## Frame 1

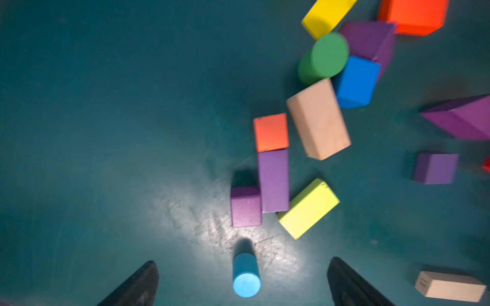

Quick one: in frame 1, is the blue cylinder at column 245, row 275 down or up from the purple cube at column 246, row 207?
Down
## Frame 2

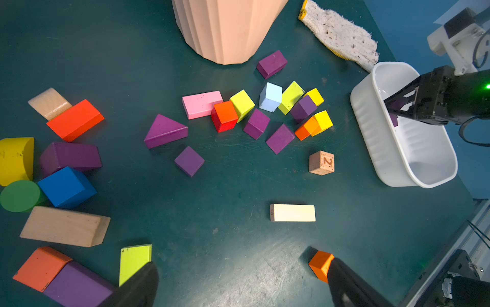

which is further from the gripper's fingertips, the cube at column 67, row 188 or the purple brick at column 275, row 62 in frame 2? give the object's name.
The purple brick
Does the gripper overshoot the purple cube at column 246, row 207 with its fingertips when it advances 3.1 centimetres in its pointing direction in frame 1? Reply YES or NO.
NO
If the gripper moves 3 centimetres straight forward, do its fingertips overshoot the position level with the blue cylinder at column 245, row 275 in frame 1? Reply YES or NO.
NO
